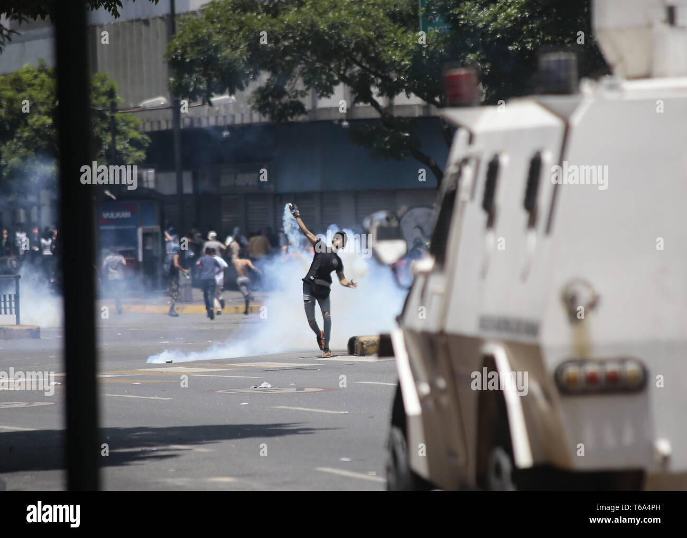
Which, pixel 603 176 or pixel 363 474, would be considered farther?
pixel 363 474

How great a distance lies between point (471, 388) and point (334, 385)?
913 centimetres

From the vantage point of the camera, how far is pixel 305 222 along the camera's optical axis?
138 feet

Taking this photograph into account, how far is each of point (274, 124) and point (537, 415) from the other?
37202 millimetres

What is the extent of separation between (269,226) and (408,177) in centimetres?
505

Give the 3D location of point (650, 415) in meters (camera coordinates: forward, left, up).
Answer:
(4.39, -1.09, -0.52)

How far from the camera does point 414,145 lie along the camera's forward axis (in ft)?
99.8

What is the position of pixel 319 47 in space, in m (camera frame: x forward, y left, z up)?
(30.19, 0.59, 5.43)

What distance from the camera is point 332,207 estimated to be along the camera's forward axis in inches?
1625

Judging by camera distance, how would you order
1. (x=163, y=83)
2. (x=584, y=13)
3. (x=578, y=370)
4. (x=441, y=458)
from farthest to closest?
1. (x=163, y=83)
2. (x=584, y=13)
3. (x=441, y=458)
4. (x=578, y=370)

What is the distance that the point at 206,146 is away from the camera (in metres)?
43.1

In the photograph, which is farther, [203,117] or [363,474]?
[203,117]

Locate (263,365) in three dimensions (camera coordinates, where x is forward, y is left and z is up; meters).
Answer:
(17.23, 1.11, -1.36)

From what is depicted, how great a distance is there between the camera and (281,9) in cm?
3117

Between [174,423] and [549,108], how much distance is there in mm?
7578

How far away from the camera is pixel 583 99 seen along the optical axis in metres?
4.52

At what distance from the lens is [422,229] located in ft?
111

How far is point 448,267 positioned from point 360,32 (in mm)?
24395

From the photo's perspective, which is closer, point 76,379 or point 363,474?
point 76,379

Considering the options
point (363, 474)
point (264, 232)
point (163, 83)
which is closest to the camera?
point (363, 474)

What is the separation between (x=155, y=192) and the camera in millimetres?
37562

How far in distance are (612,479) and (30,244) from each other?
43.6 m

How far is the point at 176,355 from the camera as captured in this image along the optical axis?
19516mm
